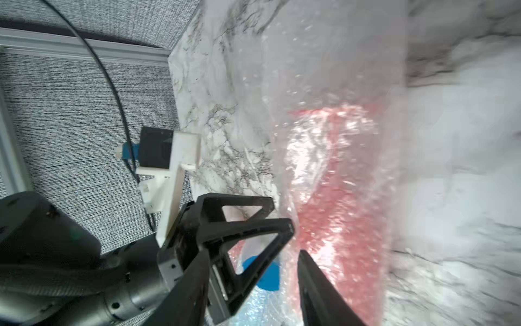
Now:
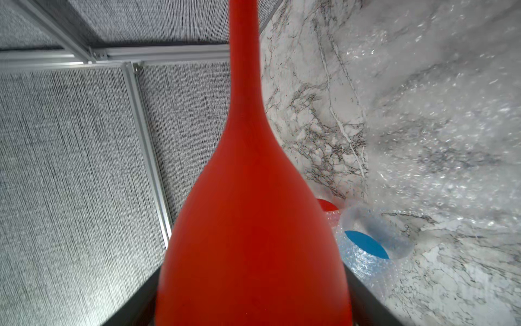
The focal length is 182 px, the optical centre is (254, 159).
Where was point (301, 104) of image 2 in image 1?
[215, 124]
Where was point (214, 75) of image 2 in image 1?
[124, 78]
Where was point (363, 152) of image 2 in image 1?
[264, 180]
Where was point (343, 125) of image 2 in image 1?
[249, 151]
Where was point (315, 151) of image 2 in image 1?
[228, 173]
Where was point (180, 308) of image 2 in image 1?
moved
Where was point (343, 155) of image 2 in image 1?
[250, 180]
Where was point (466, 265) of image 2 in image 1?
hidden
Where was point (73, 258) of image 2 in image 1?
out of view
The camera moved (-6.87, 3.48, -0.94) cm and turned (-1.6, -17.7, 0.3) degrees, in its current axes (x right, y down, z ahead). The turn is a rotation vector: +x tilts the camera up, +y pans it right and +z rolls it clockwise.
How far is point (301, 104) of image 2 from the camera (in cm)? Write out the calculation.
Same point in image 1: (215, 124)
Lens distortion: small
Without the rotation = (215, 124) rotated by (1.6, 17.7, -0.3) degrees = (272, 119)
Shift in x = 272 - 301 = -29 px
Pixels from centre = 272 - 254 = 18 px
Depth = (focal length * move right - pixels from centre * move ahead) / shift = (182 * (-6.87) - 18 * (-0.94)) / (-29) = (-1250.34 - (-16.92)) / (-29) = -1233.42 / (-29) = 42.5 cm
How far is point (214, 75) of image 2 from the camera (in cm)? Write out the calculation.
Same point in image 1: (124, 78)
Lens distortion: small, but non-square pixels can throw off triangulation
Estimated depth: about 65.8 cm
